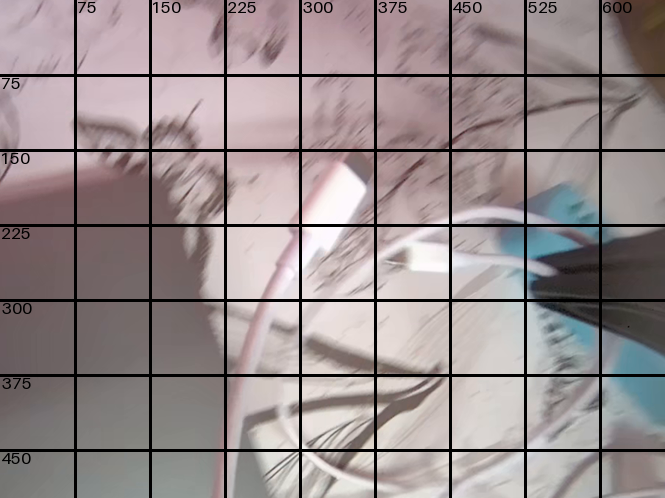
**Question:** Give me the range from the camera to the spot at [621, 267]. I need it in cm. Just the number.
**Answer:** 18.2

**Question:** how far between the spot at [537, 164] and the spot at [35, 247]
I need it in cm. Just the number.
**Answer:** 34.4

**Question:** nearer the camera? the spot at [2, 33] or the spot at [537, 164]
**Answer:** spot at [2, 33]

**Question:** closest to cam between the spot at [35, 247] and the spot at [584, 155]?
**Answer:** spot at [35, 247]

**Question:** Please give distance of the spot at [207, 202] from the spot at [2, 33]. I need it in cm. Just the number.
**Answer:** 12.7

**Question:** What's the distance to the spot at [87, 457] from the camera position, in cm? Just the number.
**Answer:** 17.2

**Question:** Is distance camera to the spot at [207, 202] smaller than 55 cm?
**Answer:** Yes.

